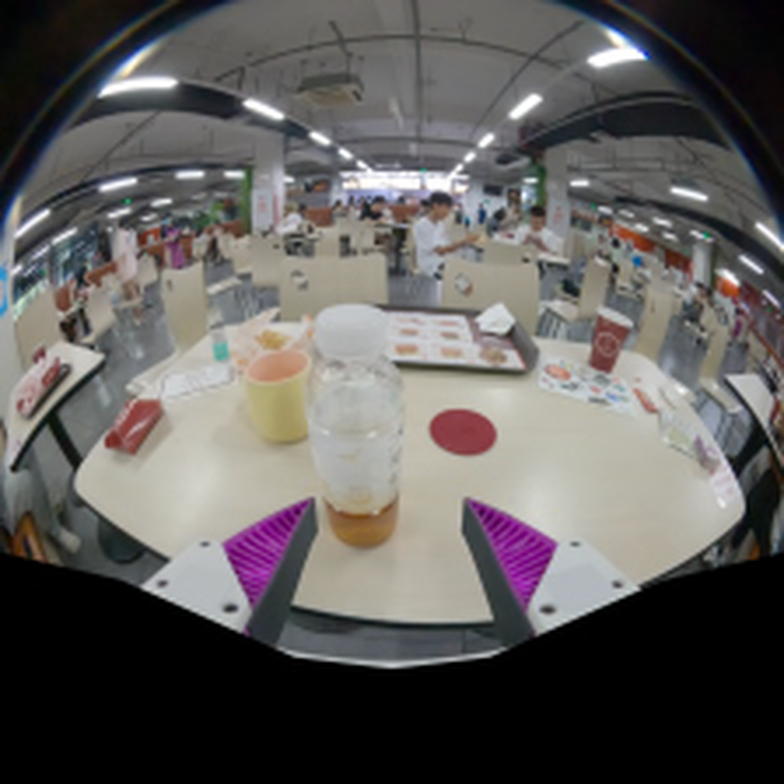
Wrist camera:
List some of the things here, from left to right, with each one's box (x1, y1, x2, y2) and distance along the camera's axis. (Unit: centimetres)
beige chair: [161, 262, 206, 354]; 111.2 cm
clear plastic bottle: [210, 308, 231, 360]; 52.5 cm
yellow cup: [245, 350, 312, 441]; 34.9 cm
beige chair: [248, 234, 287, 301]; 202.3 cm
beige chair: [280, 256, 388, 322]; 90.8 cm
clear plastic bottle: [308, 304, 406, 546]; 16.9 cm
beige chair: [315, 228, 343, 259]; 317.4 cm
dark red round coaster: [430, 410, 497, 455]; 39.4 cm
beige chair: [441, 259, 539, 336]; 88.0 cm
beige chair: [483, 242, 536, 266]; 170.7 cm
sticker sheet: [539, 357, 637, 416]; 52.4 cm
beige chair: [542, 259, 612, 332]; 165.8 cm
red paper cup: [588, 308, 634, 374]; 49.4 cm
beige chair: [616, 262, 644, 301]; 379.8 cm

